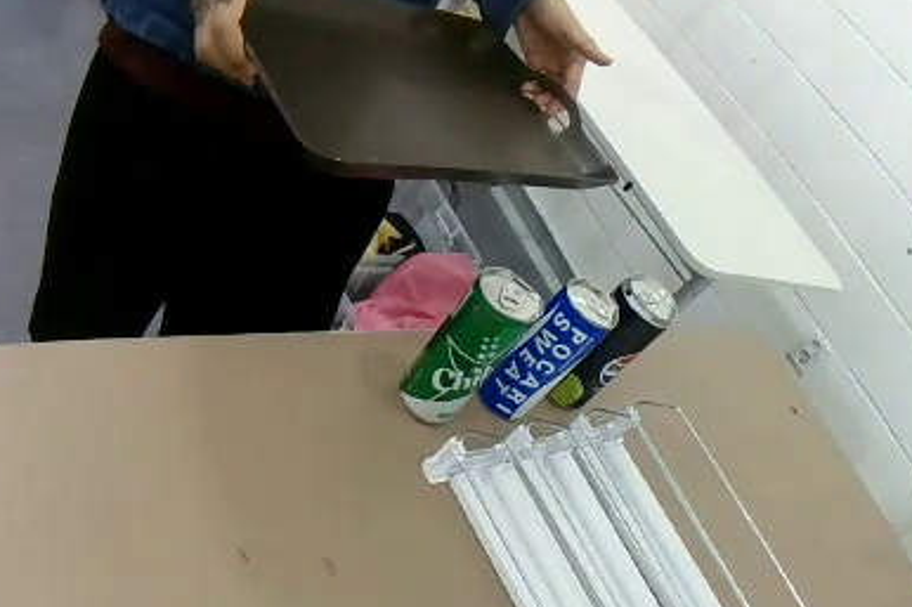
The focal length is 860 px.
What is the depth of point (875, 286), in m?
2.00
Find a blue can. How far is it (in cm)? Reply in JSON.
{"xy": [580, 317], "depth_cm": 65.1}
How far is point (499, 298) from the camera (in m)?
0.59
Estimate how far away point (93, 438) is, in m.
0.47
